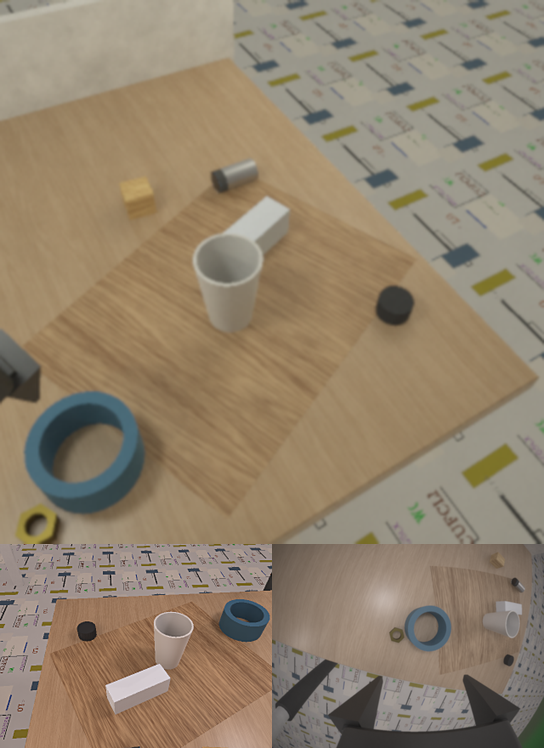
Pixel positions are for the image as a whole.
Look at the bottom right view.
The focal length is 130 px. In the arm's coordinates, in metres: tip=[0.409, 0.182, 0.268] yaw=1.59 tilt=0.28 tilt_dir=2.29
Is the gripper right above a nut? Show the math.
Nut: at (398, 639)
Where the gripper would land: (400, 642)
Error right in the picture ≈ -0.006 m
Error up in the picture ≈ 0.010 m
Picture right, in the arm's axes = (cos(yaw), sin(yaw)) = (cos(1.59), sin(1.59)) = (-0.019, 1.000)
Picture up, in the arm's axes = (-sin(yaw), cos(yaw)) = (-1.000, -0.019)
Move = error right × picture right + error up × picture up = -0.006 × (-0.019, 1.000) + 0.010 × (-1.000, -0.019) = (-0.010, -0.006) m
Goal = tip + move = (0.409, 0.182) + (-0.010, -0.006) = (0.399, 0.176) m
Length of the move = √((-0.010)² + (-0.006)²) = 0.012 m
Lined up (within 0.02 m)? 0.012 < 0.02, so yes
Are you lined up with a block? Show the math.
Block: at (508, 606)
Where the gripper would land: (400, 642)
Error right in the picture ≈ 0.338 m
Error up in the picture ≈ 0.106 m
Picture right, in the arm's axes = (cos(yaw), sin(yaw)) = (cos(1.59), sin(1.59)) = (-0.019, 1.000)
Picture up, in the arm's axes = (-sin(yaw), cos(yaw)) = (-1.000, -0.019)
Move = error right × picture right + error up × picture up = 0.338 × (-0.019, 1.000) + 0.106 × (-1.000, -0.019) = (-0.112, 0.336) m
Goal = tip + move = (0.409, 0.182) + (-0.112, 0.336) = (0.297, 0.518) m
Length of the move = √((-0.112)² + 0.336²) = 0.354 m
Lined up (within 0.02 m)? 0.354 ≥ 0.02, so no
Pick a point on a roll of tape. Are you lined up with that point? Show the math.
Roll of tape: at (441, 632)
Where the gripper would land: (400, 642)
Error right in the picture ≈ 0.097 m
Error up in the picture ≈ 0.022 m
Picture right, in the arm's axes = (cos(yaw), sin(yaw)) = (cos(1.59), sin(1.59)) = (-0.019, 1.000)
Picture up, in the arm's axes = (-sin(yaw), cos(yaw)) = (-1.000, -0.019)
Move = error right × picture right + error up × picture up = 0.097 × (-0.019, 1.000) + 0.022 × (-1.000, -0.019) = (-0.024, 0.097) m
Goal = tip + move = (0.409, 0.182) + (-0.024, 0.097) = (0.385, 0.279) m
Length of the move = √((-0.024)² + 0.097²) = 0.100 m
Lined up (within 0.02 m)? 0.100 ≥ 0.02, so no
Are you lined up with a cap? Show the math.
Cap: at (508, 660)
Where the gripper would land: (400, 642)
Error right in the picture ≈ 0.393 m
Error up in the picture ≈ -0.084 m
Picture right, in the arm's axes = (cos(yaw), sin(yaw)) = (cos(1.59), sin(1.59)) = (-0.019, 1.000)
Picture up, in the arm's axes = (-sin(yaw), cos(yaw)) = (-1.000, -0.019)
Move = error right × picture right + error up × picture up = 0.393 × (-0.019, 1.000) + (-0.084) × (-1.000, -0.019) = (0.077, 0.395) m
Goal = tip + move = (0.409, 0.182) + (0.077, 0.395) = (0.486, 0.577) m
Length of the move = √(0.077² + 0.395²) = 0.402 m
Lined up (within 0.02 m)? 0.402 ≥ 0.02, so no
